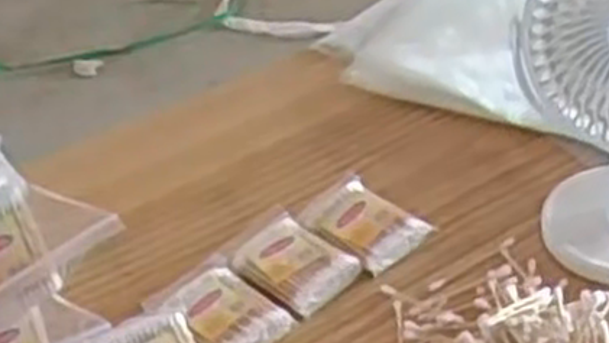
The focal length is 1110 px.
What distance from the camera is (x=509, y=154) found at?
0.838 metres

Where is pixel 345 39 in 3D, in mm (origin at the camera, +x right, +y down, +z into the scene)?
(36, -117, 997)

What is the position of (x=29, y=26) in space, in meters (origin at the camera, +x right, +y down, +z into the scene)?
(-0.525, -0.276, 2.181)

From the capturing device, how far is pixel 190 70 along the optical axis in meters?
1.956

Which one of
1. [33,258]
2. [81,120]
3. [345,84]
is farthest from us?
[81,120]

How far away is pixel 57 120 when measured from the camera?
6.061 feet

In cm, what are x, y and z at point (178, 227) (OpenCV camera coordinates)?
(-9.3, 4.2, 83.2)

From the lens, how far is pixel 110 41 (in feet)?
6.940

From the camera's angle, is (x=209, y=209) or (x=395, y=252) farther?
(x=209, y=209)

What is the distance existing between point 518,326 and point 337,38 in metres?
0.443

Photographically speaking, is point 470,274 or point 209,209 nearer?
point 470,274

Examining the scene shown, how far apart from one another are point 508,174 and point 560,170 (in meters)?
0.039

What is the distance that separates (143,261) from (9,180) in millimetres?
179

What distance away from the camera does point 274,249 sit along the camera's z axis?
76.7cm

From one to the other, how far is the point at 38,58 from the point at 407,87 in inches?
51.29

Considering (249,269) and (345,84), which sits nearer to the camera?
(249,269)

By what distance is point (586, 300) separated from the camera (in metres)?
0.610

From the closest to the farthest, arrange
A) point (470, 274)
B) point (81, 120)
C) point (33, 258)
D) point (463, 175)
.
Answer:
point (33, 258) < point (470, 274) < point (463, 175) < point (81, 120)

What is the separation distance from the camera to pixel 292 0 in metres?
2.139

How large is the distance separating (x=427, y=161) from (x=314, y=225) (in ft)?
0.371

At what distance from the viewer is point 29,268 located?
65.7cm

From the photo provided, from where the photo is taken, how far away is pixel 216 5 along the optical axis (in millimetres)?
2159

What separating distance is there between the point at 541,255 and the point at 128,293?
28.8 cm
